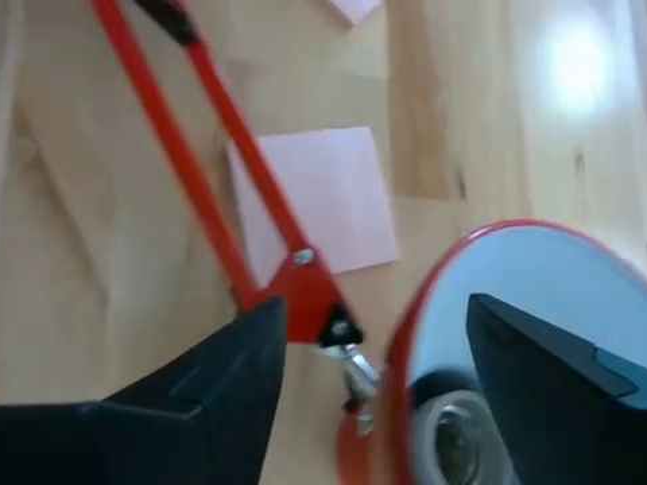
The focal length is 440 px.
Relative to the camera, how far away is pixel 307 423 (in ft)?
0.702

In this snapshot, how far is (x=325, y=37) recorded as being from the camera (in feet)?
0.842

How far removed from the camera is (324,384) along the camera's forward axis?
0.219 meters

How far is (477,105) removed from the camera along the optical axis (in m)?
0.273

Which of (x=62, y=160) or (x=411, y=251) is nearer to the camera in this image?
(x=62, y=160)

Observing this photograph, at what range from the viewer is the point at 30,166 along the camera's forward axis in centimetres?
20.8

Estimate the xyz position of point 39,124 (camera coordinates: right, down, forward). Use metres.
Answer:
(-0.132, -0.055, 0.213)

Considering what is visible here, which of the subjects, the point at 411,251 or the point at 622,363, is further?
the point at 411,251

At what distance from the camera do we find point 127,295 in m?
0.207

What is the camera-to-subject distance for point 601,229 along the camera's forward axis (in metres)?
0.279

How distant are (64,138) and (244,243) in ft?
0.319

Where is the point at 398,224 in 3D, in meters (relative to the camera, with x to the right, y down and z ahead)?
(0.042, -0.010, 0.245)

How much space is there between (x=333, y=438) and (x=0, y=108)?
0.221 metres

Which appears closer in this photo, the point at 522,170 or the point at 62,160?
the point at 62,160

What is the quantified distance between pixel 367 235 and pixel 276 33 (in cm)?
12.6

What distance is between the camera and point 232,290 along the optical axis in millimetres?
217

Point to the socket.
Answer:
(461, 434)

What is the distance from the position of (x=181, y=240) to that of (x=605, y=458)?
19.3 centimetres
